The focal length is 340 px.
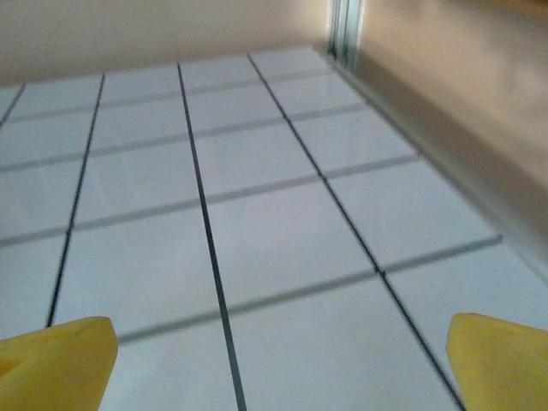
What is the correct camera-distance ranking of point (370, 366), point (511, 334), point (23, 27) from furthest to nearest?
point (23, 27) → point (370, 366) → point (511, 334)

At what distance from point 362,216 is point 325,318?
0.089 m

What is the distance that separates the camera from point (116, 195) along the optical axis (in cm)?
27.6

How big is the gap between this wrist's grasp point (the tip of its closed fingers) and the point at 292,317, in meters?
0.107

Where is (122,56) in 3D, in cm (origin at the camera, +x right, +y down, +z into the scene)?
(-21.3, -21.5, 47.4)

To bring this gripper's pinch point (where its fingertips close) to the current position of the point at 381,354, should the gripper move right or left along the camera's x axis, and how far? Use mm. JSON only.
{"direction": "right", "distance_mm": 55}

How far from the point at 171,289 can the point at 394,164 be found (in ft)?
0.683

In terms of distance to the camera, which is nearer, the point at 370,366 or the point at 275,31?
the point at 370,366

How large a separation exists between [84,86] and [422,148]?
41.4 centimetres

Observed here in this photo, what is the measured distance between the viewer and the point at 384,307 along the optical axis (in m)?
0.198

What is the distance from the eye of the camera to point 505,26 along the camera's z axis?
287mm

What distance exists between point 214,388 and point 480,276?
0.565 feet

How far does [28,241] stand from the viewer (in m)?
0.244

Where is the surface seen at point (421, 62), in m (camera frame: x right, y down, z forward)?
(0.173, -0.172, 0.392)

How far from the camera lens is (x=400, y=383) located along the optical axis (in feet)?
0.553

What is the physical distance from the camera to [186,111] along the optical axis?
0.374 metres

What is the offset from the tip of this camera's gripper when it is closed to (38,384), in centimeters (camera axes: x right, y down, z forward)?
(-4.8, 0.0, -2.7)

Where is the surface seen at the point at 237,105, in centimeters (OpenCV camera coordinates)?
(-4.1, -11.6, 38.0)

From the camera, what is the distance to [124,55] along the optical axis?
0.474m

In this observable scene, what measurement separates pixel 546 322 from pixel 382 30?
1.323ft

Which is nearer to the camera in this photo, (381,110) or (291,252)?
(291,252)

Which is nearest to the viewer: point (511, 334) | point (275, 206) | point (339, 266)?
point (511, 334)

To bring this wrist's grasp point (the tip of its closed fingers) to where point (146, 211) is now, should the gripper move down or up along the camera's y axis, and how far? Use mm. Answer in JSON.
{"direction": "up", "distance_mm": 32}

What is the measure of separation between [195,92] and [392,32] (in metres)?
0.263

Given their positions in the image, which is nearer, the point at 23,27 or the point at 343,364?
the point at 343,364

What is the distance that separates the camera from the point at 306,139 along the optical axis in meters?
0.327

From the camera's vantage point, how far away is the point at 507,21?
285 millimetres
